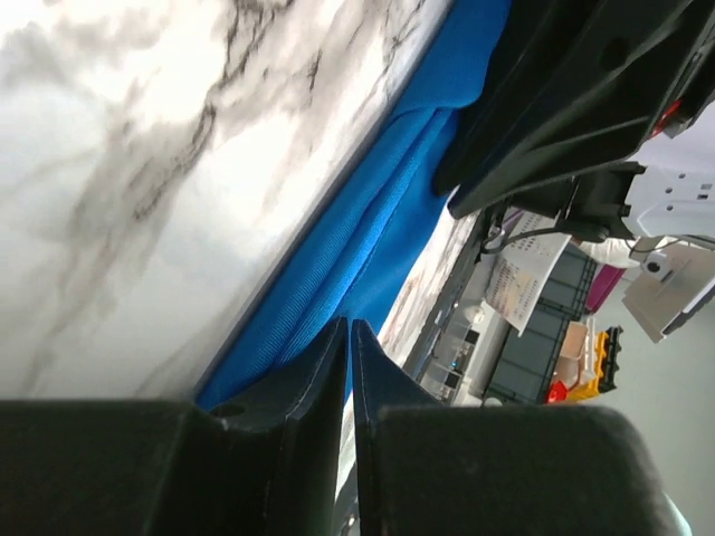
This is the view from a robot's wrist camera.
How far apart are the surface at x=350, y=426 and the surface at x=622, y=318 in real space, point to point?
Roughly 280.6 cm
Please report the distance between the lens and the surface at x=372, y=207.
Roughly 12.7 cm
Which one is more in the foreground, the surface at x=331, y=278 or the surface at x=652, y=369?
The surface at x=331, y=278
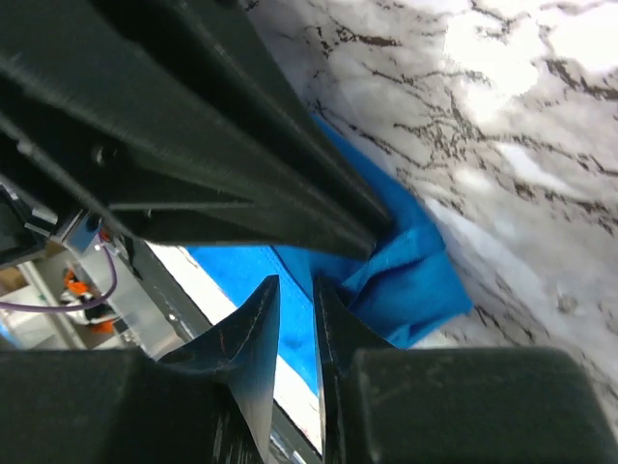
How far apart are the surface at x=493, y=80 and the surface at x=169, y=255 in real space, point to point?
Roughly 31.7 cm
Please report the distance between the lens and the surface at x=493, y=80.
Roughly 8.5 cm
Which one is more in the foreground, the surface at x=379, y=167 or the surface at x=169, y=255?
The surface at x=379, y=167
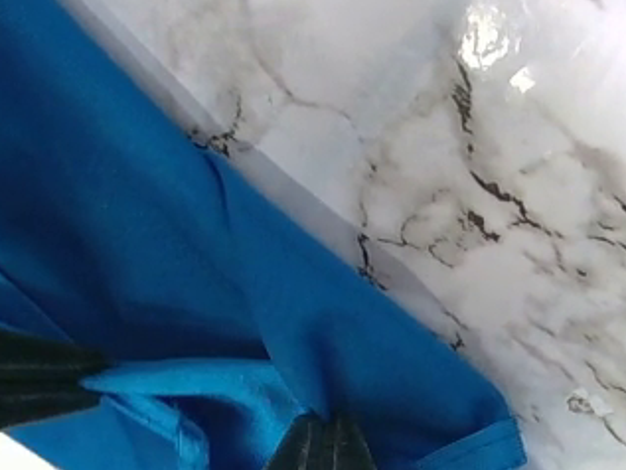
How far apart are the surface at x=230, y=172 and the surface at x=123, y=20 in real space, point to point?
Roughly 3.2 cm
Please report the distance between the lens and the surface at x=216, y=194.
Roughly 14.5 cm
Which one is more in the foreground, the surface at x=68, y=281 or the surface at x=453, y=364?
The surface at x=453, y=364
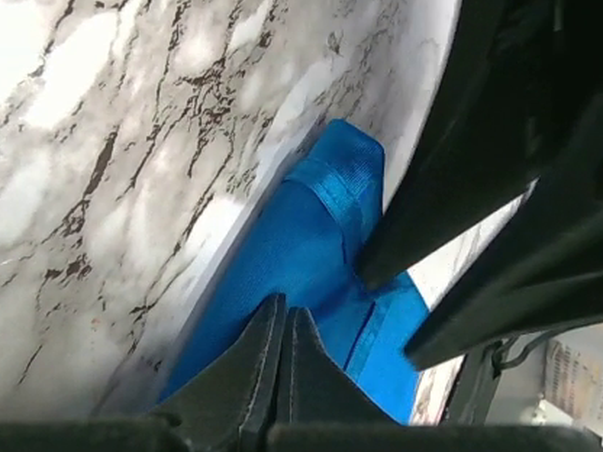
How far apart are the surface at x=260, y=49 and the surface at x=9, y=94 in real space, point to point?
Roughly 6.3 cm
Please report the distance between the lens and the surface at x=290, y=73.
Roughly 14.6 cm
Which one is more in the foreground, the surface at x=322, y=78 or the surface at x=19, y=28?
The surface at x=19, y=28
